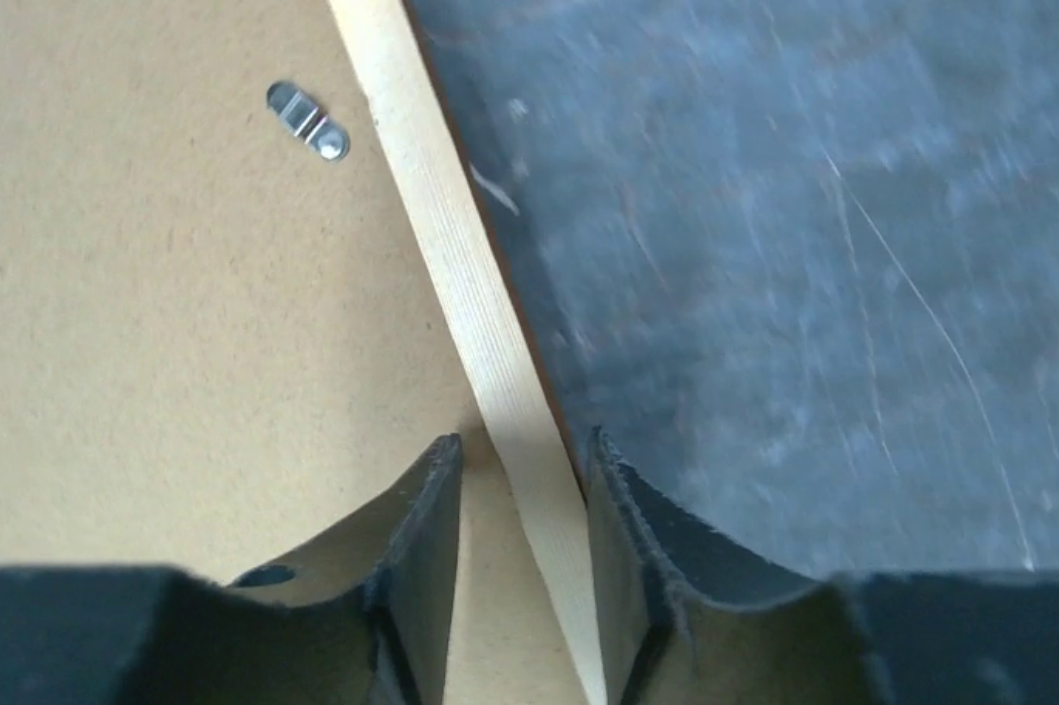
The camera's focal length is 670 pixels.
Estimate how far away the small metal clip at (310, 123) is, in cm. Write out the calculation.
True size ≈ 2.3 cm
Opposite edges: (273, 86), (343, 156)
Size in pixels = √((343 − 273)² + (156 − 86)²) = 99 px
Depth = focal length × true size / size in pixels = 670 × 2.3 / 99 = 15.6 cm
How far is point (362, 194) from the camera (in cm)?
15.7
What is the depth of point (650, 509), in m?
0.097
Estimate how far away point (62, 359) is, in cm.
16.2
